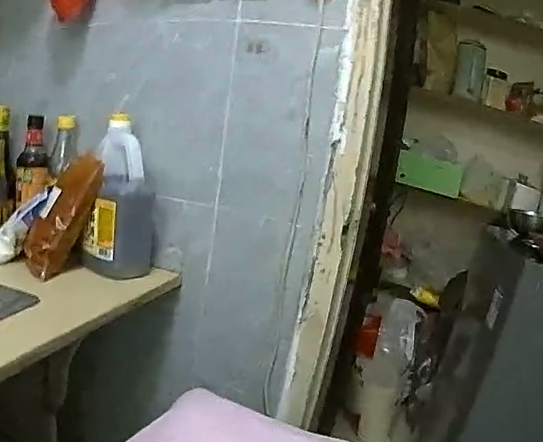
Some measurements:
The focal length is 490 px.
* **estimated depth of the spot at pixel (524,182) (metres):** 1.73
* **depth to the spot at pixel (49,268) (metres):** 0.68
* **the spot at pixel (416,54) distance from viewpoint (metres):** 1.79
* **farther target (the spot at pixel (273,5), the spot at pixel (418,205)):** spot at pixel (418,205)
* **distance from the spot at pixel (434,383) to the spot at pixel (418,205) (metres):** 0.72
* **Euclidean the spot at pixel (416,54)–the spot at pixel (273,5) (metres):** 1.28
